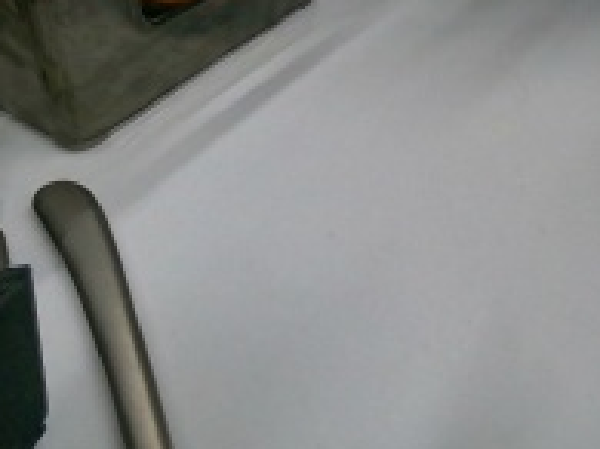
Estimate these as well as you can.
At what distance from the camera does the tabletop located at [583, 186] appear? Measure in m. approximately 0.234 meters
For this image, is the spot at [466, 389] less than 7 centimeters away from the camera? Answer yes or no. no
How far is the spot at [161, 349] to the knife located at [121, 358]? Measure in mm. approximately 11 millimeters
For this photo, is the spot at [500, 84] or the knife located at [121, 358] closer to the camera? the knife located at [121, 358]
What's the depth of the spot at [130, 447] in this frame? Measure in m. approximately 0.155 meters
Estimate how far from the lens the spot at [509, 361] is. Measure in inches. approximately 7.1 inches
